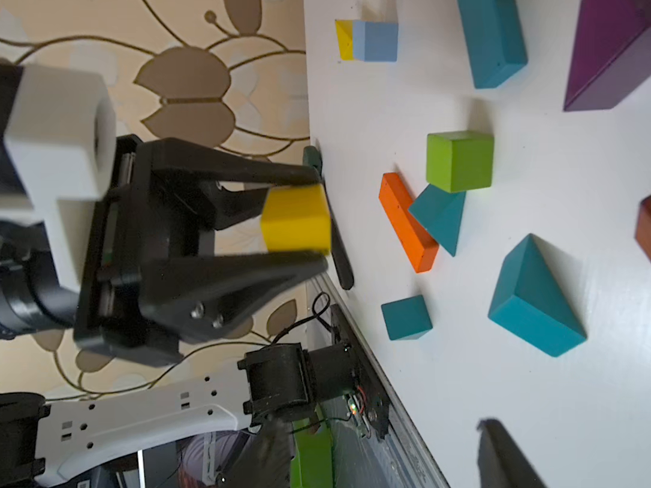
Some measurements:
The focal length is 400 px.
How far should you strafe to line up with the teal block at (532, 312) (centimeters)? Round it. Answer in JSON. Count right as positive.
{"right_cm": 7}

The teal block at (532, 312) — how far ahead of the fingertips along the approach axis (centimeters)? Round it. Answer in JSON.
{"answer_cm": 9}

